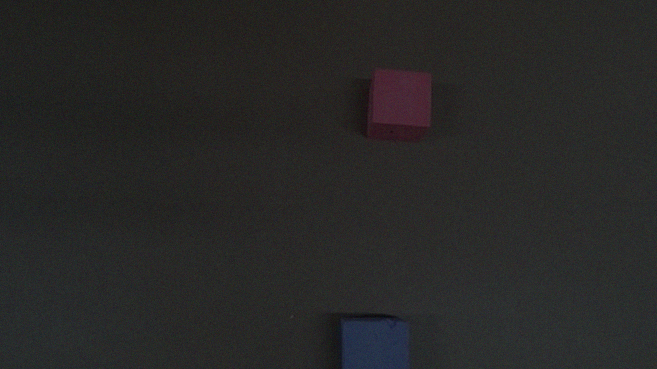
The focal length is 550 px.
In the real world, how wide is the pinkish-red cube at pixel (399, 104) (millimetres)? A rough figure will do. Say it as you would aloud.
Sixty-seven millimetres.
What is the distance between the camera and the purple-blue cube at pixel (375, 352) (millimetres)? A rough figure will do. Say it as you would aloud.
Five hundred seven millimetres.
